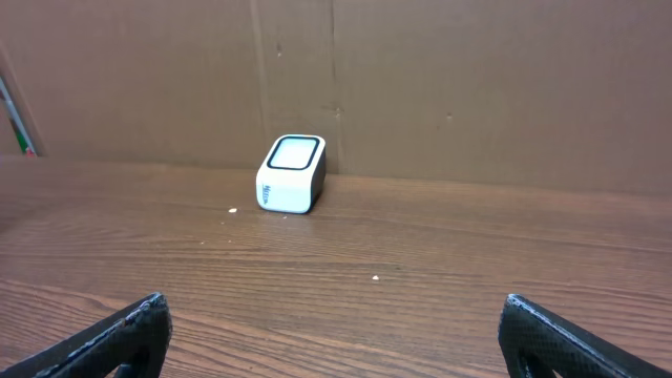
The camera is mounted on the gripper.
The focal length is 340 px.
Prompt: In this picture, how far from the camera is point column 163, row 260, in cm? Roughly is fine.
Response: Roughly 43 centimeters.

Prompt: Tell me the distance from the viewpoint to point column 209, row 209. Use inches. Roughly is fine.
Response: Roughly 22 inches.

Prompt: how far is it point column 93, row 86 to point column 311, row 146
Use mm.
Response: Roughly 553 millimeters.

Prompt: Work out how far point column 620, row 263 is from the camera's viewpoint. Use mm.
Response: Roughly 386 millimeters.

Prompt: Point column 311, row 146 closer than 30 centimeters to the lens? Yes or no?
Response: No.

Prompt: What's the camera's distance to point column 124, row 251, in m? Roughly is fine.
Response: Roughly 0.45 meters.

